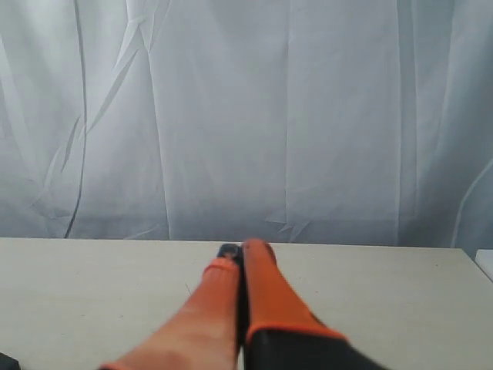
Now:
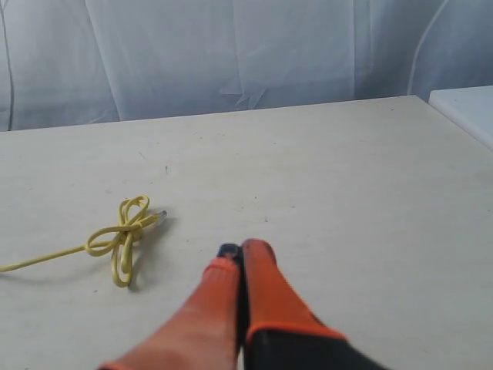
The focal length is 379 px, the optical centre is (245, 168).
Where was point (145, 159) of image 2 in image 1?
[190, 294]
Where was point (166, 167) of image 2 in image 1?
hidden
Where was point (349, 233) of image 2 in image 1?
out of view
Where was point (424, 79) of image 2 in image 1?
[470, 228]
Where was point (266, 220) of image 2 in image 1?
out of view
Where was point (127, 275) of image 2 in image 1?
out of view
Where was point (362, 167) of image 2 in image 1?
[407, 339]
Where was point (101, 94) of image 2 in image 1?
[156, 210]
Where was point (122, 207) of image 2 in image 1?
hidden
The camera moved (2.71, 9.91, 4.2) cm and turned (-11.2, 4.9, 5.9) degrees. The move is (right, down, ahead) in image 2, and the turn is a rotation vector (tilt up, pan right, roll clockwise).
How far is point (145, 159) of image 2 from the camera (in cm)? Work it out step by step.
In image 1: (190, 294)
Lens distortion: small
Corrected for the turn = (190, 294) rotated by (11.2, -4.9, -5.9) degrees = (169, 223)
Shift in y = 223 - 159 = 64 px
Pixels from centre = 223 - 168 = 55 px
Depth = (focal length · move down - pixels from centre · move ahead) / shift = (379 · 9.91 - 55 · 4.2) / 64 = (3755.89 - 231) / 64 = 3524.89 / 64 = 55.1 cm
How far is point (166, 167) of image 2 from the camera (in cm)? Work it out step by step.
In image 1: hidden, so can't triangulate
Estimated depth ≈ 53.6 cm
